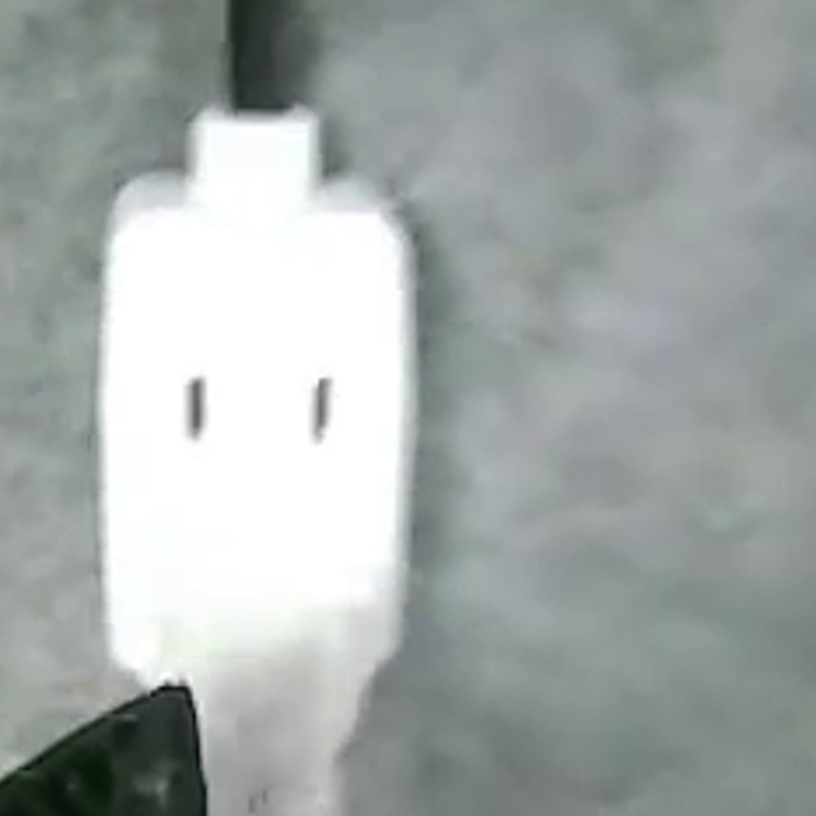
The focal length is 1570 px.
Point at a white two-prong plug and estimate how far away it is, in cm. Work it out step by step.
Position in the image: (260, 278)
Opposite edges: (103, 483), (408, 483)
Apparent size = 408 - 103 = 305 px
Real size ~ 3.1 cm
Distance = focal length * real size / apparent size = 1570 * 3.1 / 305 = 16.0 cm
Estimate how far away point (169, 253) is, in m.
0.149
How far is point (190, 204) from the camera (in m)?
0.150
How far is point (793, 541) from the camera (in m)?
0.184
